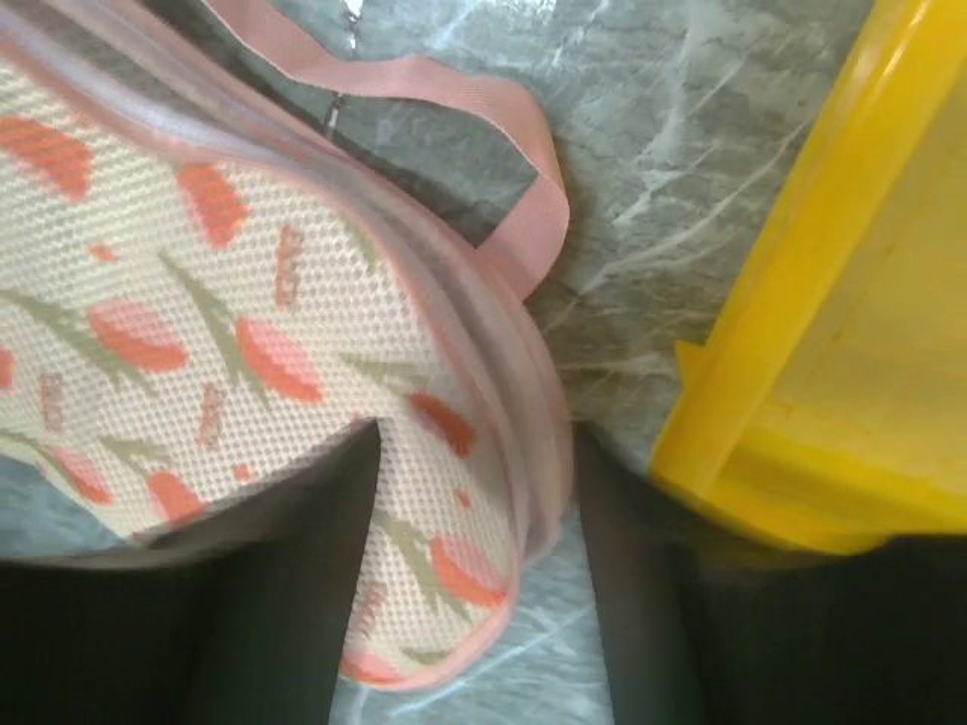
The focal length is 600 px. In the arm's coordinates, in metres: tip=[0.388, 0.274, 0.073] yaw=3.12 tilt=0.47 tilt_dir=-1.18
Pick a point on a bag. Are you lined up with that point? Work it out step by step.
Bag: pixel (222, 293)
Going straight down, the gripper lands at: (475, 428)
Error right in the image ≈ -0.069 m
Error up in the image ≈ 0.030 m
Image right, in the arm's axes = (cos(yaw), sin(yaw)) = (cos(3.12), sin(3.12)) = (-1.000, 0.022)
Image up, in the arm's axes = (-sin(yaw), cos(yaw)) = (-0.022, -1.000)
Move = error right * image right + error up * image up = -0.069 * (-1.000, 0.022) + 0.030 * (-0.022, -1.000) = (0.068, -0.032) m
New position = tip + move = (0.388, 0.274) + (0.068, -0.032) = (0.456, 0.242) m
Length of the move = sqrt(0.068^2 + (-0.032)^2) = 0.075 m
Lined up (within 0.02 m)? 0.075 >= 0.02, so no
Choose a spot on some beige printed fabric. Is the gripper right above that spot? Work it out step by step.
Beige printed fabric: pixel (203, 320)
Going straight down, the gripper lands at: (475, 428)
Error right in the image ≈ -0.077 m
Error up in the image ≈ 0.021 m
Image right, in the arm's axes = (cos(yaw), sin(yaw)) = (cos(3.12), sin(3.12)) = (-1.000, 0.022)
Image up, in the arm's axes = (-sin(yaw), cos(yaw)) = (-0.022, -1.000)
Move = error right * image right + error up * image up = -0.077 * (-1.000, 0.022) + 0.021 * (-0.022, -1.000) = (0.077, -0.023) m
New position = tip + move = (0.388, 0.274) + (0.077, -0.023) = (0.465, 0.251) m
Length of the move = sqrt(0.077^2 + (-0.023)^2) = 0.080 m
Lined up (within 0.02 m)? 0.080 >= 0.02, so no
